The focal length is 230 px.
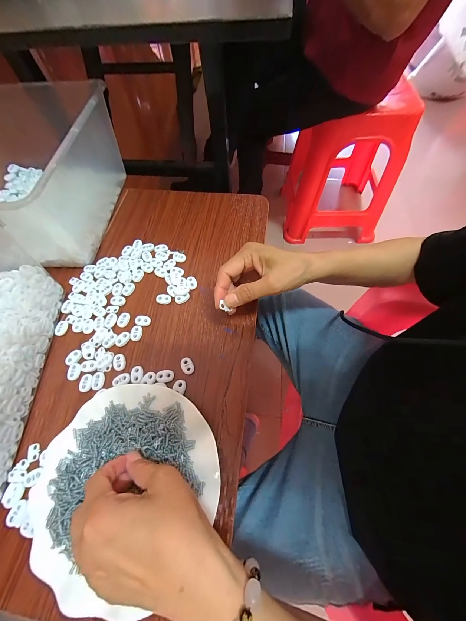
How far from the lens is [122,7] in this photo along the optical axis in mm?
359

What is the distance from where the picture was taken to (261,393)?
922 mm

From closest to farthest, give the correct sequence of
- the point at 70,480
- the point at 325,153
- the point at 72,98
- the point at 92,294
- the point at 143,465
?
1. the point at 143,465
2. the point at 70,480
3. the point at 92,294
4. the point at 72,98
5. the point at 325,153

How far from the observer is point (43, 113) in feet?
1.40

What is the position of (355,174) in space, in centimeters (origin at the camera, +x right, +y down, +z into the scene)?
(60.3, -66.5, 114.9)

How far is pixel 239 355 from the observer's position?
0.32 meters

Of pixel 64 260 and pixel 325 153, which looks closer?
pixel 64 260

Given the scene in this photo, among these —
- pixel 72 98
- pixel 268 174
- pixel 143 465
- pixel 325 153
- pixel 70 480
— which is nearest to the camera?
pixel 143 465

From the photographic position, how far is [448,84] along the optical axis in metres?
1.39

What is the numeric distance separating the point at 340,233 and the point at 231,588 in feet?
3.80

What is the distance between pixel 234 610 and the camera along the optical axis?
0.15 m

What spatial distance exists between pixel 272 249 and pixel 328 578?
0.41 meters

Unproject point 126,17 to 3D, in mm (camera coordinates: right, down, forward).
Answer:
(-169, -466, 373)

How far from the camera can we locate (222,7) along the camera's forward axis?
413mm

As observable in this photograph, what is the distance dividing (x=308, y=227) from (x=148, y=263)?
2.589ft

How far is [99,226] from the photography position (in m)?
0.42

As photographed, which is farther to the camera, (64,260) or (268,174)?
(268,174)

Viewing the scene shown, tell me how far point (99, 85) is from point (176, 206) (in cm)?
20.5

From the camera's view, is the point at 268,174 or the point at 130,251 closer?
the point at 130,251

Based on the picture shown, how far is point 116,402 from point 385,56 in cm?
90.5

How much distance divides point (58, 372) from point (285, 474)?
367 mm

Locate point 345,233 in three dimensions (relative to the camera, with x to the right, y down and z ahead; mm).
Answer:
(508, -349, 1058)

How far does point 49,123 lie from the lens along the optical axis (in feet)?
1.46
